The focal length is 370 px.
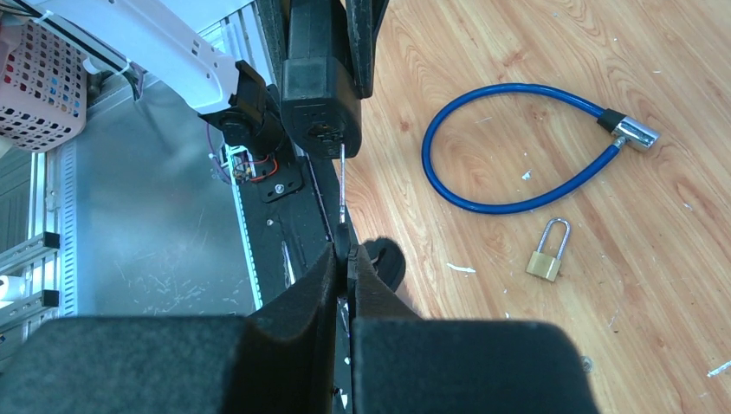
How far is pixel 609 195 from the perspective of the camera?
1.366 ft

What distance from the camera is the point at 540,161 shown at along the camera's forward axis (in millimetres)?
450

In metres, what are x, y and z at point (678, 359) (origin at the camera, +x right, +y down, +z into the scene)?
(0.301, 0.147, 0.358)

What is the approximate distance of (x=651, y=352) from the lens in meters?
0.365

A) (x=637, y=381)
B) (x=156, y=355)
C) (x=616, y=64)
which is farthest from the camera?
(x=616, y=64)

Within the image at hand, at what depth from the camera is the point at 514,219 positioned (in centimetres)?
44.1

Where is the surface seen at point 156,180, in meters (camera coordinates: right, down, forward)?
(-0.367, -0.046, 0.646)

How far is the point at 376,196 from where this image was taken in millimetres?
506

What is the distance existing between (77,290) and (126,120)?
32.5 centimetres

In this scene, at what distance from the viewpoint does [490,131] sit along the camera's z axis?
1.577ft

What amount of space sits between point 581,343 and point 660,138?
0.803 feet

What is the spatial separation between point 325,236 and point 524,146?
28.2 centimetres

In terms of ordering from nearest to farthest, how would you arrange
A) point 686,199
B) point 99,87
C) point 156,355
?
point 156,355 < point 686,199 < point 99,87

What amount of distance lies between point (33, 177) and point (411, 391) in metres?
1.012

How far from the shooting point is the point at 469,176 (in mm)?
473

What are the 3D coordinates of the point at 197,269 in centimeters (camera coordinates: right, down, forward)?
(-25.4, 9.5, 56.2)

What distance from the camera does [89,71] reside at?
760 millimetres

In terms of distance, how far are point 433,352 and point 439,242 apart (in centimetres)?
43.9

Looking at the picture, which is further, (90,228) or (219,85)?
(90,228)

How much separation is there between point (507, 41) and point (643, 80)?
0.170m

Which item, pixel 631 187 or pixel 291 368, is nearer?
pixel 291 368

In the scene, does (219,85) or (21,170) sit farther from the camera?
(21,170)

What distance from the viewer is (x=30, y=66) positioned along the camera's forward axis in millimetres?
650
